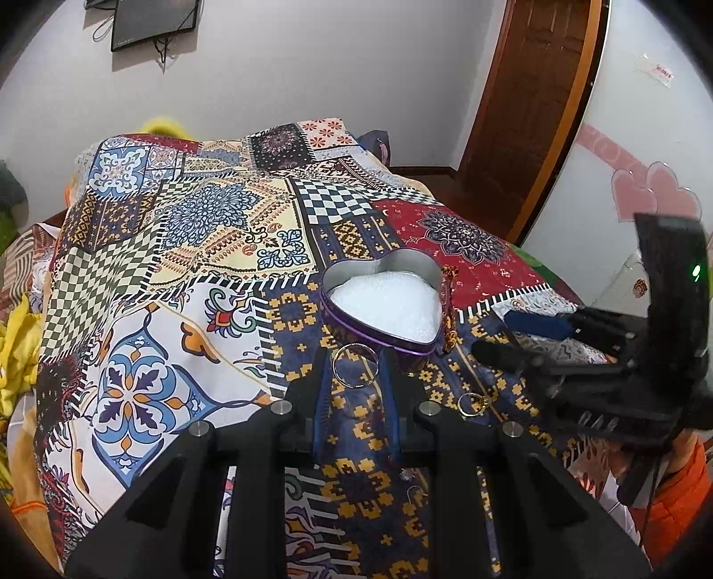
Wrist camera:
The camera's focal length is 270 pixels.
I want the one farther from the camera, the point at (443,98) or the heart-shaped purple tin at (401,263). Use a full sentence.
Comparing how far the point at (443,98) and the heart-shaped purple tin at (401,263) are from the camera, the farther is the point at (443,98).
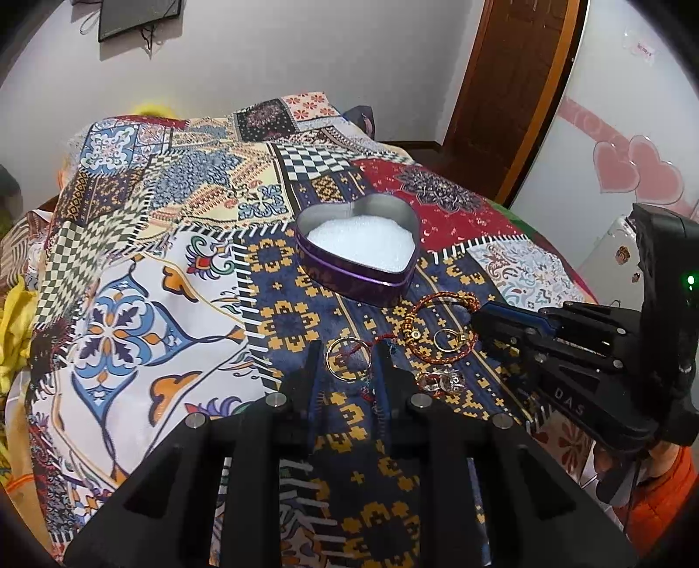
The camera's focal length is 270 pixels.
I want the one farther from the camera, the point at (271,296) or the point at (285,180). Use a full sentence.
Comparing how far the point at (271,296) and the point at (285,180) are from the camera, the farther is the point at (285,180).
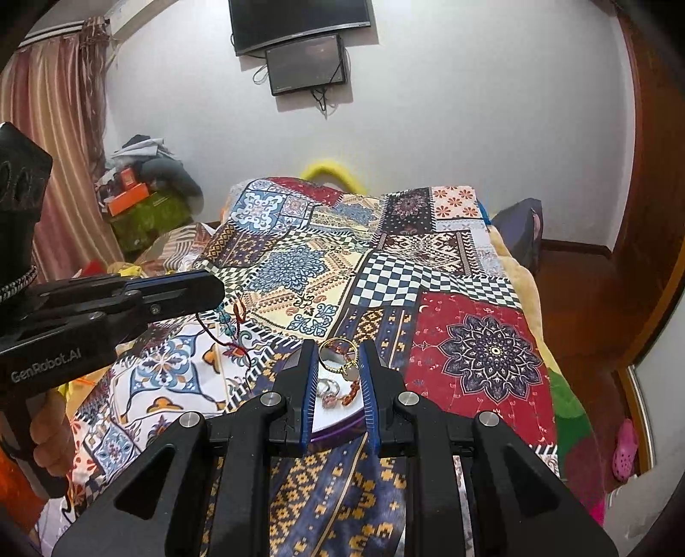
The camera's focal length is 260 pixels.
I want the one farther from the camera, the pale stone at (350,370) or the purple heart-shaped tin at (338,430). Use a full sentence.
Comparing how far the pale stone at (350,370) and the purple heart-shaped tin at (338,430) are from the camera, the farther is the pale stone.
